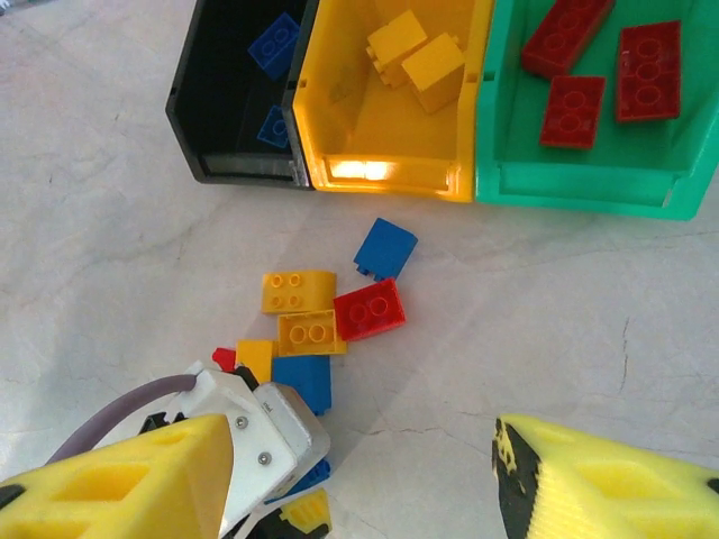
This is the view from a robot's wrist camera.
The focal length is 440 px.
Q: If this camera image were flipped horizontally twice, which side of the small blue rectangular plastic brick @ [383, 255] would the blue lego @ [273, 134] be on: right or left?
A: left
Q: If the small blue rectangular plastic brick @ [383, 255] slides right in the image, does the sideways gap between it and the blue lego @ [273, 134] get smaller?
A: no
